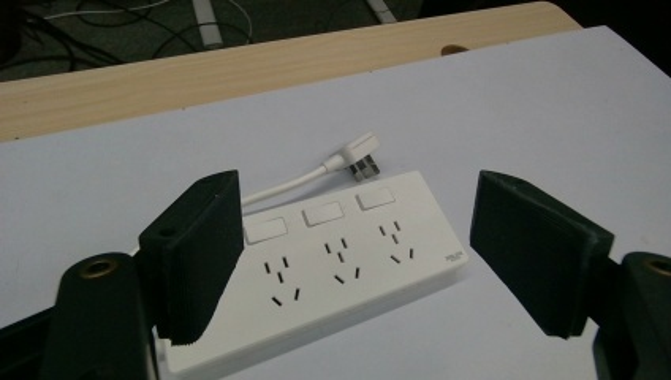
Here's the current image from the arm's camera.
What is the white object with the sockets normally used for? It is used to power several electrical devices from one wall outlet.
Would you say the white power strip at pixel <333, 265> lies more than 0.1 meters from where the camera is? Return JSON. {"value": true}
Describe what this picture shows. A white power strip with its cord and plug lies on a pale tabletop between two dark gripper fingers.
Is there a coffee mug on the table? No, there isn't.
Which of pixel <257, 306> and pixel <146, 163> is the camera farther from? Return JSON. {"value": "pixel <146, 163>"}
